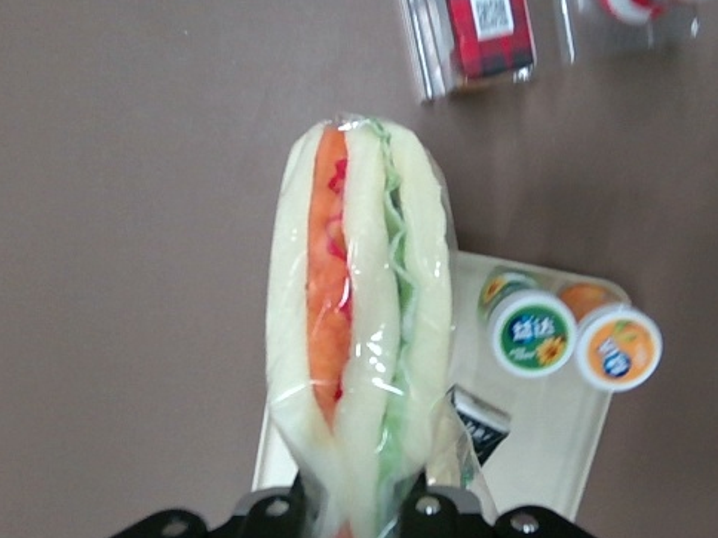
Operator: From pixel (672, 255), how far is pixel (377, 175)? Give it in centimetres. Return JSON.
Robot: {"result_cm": 35.2}
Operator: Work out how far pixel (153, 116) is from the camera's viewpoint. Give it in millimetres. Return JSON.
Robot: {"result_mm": 424}
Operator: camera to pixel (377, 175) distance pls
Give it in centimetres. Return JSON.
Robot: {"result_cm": 15.8}
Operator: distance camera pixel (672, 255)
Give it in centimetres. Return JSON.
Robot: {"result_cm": 41.9}
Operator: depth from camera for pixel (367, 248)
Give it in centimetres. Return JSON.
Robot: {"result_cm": 14.4}
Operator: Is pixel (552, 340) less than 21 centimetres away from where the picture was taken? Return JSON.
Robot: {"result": false}
